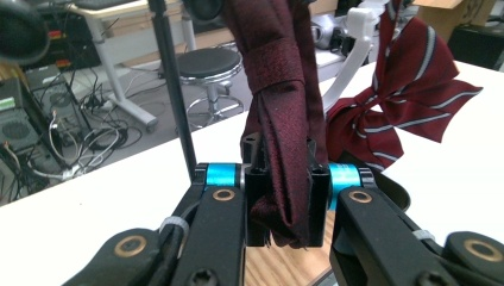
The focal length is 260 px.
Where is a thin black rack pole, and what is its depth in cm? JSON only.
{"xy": [159, 31], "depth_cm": 12.0}
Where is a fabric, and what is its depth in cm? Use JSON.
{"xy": [415, 92], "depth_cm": 21.4}
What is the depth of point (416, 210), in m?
0.23
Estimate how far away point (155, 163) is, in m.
0.30
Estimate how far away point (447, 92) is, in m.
0.22
